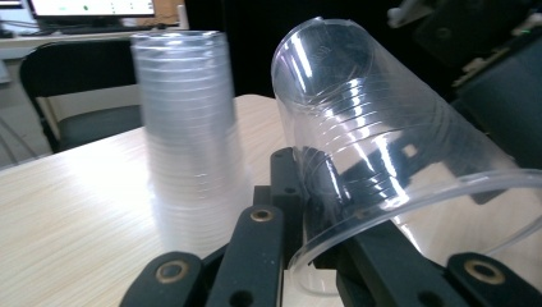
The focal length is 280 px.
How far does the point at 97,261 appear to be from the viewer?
0.246 meters

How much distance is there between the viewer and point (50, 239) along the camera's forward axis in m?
0.269

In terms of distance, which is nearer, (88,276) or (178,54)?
(178,54)

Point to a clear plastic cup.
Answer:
[384, 159]

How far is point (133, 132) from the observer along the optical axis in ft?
1.640

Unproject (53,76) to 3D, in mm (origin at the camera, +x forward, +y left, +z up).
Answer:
(830, 658, 234)

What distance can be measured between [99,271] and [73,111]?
140.1 centimetres

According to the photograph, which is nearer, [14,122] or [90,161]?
[90,161]

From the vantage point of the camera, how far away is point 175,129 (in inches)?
6.00

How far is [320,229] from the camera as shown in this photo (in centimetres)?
7.6

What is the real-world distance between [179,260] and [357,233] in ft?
0.134

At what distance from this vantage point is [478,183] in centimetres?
6.4

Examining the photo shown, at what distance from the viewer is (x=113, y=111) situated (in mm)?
1286

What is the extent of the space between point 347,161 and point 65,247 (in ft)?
0.958

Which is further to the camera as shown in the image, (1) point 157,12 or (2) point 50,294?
(1) point 157,12

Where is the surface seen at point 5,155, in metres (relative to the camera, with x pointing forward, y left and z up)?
(1.211, 1.166, -0.007)

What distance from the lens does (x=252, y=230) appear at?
0.218 ft

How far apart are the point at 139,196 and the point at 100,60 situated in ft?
2.449
